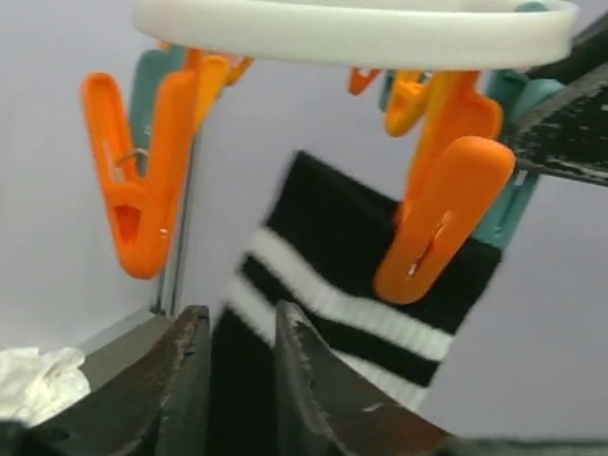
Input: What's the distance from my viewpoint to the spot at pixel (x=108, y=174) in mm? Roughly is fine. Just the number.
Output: 171
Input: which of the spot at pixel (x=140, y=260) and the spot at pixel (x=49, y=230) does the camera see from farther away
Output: spot at pixel (x=49, y=230)
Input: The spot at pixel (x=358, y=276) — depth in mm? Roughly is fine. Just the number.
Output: 180
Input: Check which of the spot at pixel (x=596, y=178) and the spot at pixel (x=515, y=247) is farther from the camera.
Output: spot at pixel (x=515, y=247)
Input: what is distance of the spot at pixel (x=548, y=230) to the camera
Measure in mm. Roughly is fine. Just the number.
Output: 592
